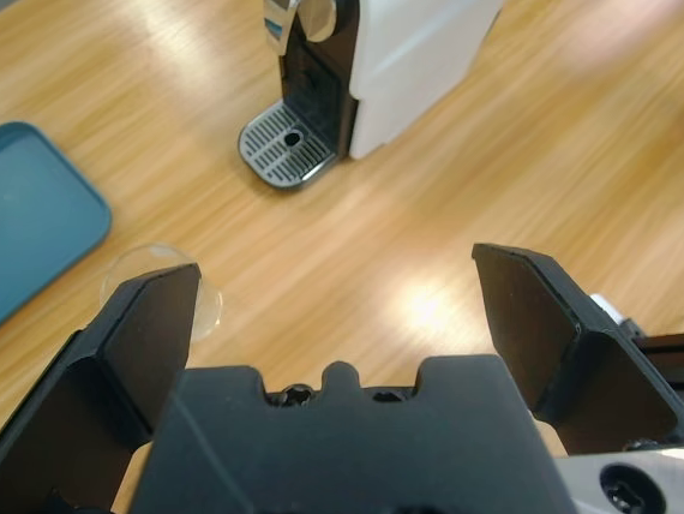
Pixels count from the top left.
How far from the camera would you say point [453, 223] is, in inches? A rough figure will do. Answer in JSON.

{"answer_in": 15}

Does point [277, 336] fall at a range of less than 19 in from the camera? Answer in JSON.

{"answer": true}

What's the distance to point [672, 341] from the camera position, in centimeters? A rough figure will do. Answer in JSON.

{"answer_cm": 27}

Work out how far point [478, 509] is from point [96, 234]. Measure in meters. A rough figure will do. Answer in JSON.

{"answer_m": 0.40}

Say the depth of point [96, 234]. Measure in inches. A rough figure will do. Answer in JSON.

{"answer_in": 13}

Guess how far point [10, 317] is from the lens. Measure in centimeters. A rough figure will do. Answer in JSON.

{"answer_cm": 31}

